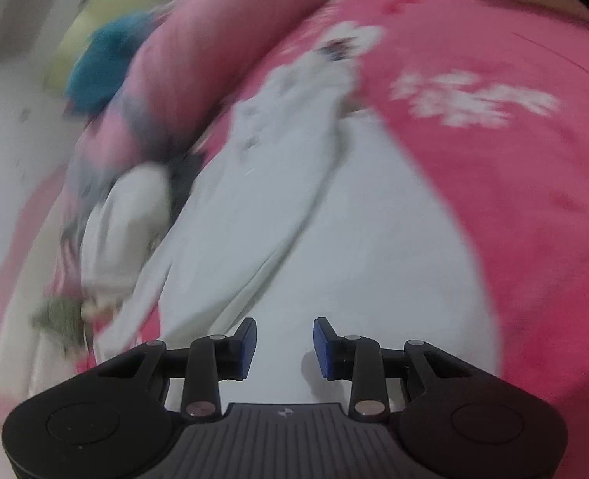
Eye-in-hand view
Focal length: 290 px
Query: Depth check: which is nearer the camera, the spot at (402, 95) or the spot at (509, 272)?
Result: spot at (509, 272)
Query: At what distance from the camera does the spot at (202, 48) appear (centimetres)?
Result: 52.8
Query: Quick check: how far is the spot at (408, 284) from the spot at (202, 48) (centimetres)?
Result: 64.8
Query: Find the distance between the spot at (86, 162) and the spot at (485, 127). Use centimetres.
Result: 84.2
